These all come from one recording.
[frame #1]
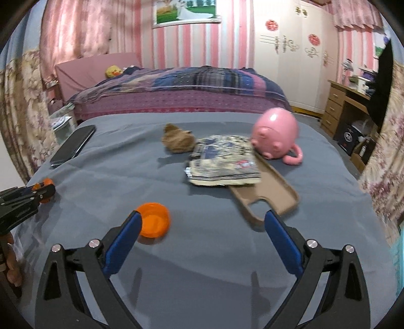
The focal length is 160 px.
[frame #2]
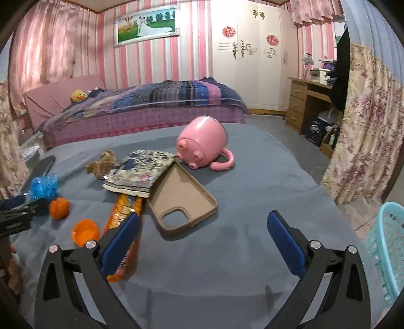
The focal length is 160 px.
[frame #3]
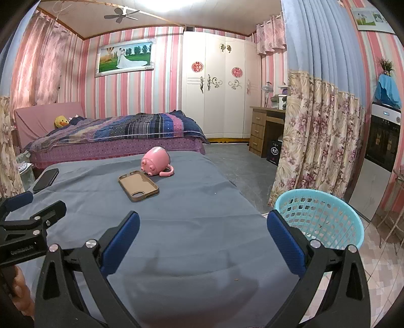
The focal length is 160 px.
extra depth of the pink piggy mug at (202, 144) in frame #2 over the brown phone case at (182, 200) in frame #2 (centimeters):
3.6
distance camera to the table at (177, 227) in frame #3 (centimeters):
26.7
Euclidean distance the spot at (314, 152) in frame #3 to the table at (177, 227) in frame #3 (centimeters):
95.3
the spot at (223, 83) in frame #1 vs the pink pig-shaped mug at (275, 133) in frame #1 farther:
spot at (223, 83) in frame #1
